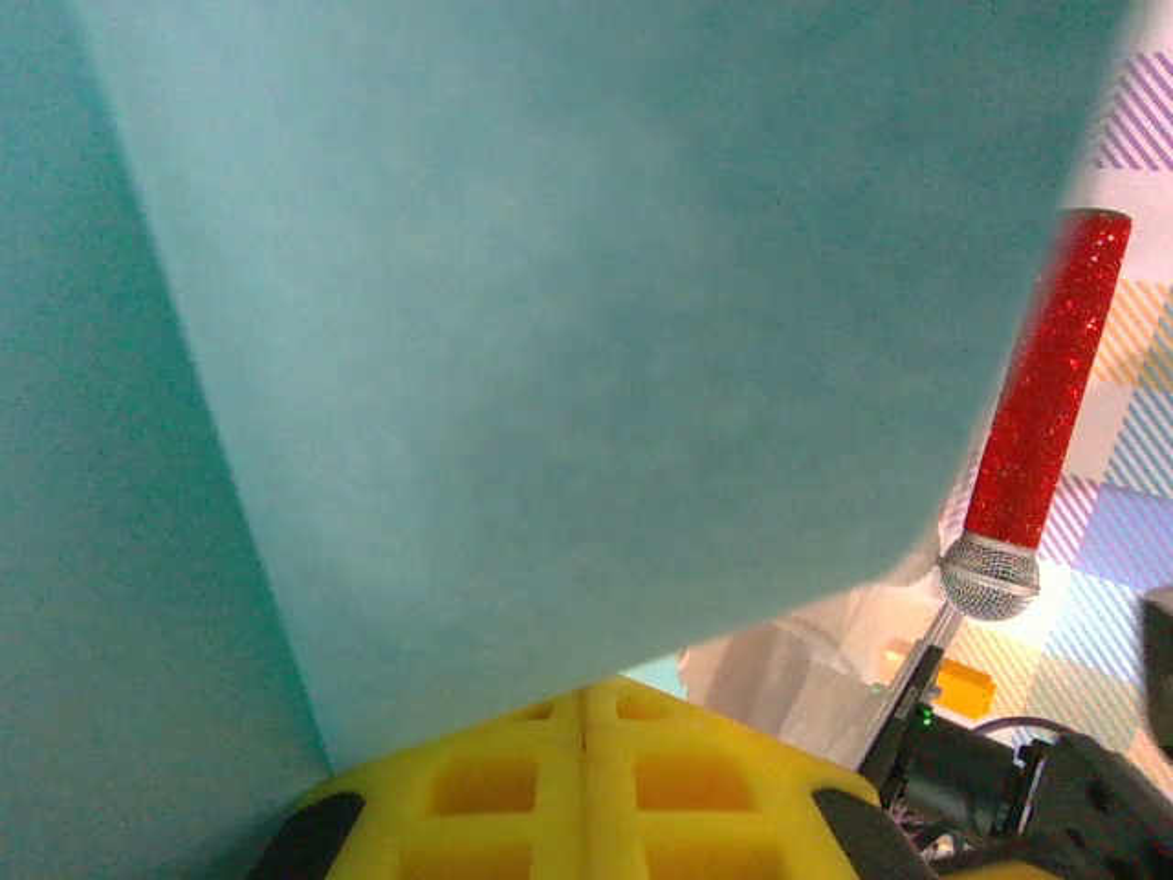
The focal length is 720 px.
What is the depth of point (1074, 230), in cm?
38.4
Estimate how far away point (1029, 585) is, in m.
0.39
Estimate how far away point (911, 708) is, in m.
0.46
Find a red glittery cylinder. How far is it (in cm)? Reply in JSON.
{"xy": [1049, 374], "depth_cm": 39.0}
